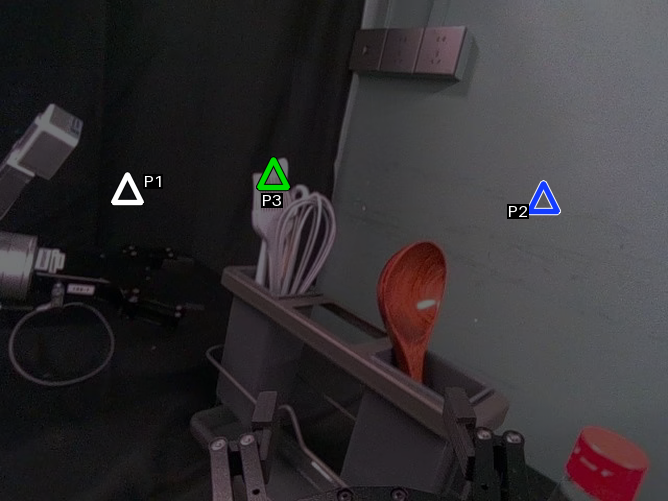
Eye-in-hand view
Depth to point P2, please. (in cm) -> 71.6 cm
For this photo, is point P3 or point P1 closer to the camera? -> point P3
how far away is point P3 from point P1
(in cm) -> 54.9 cm
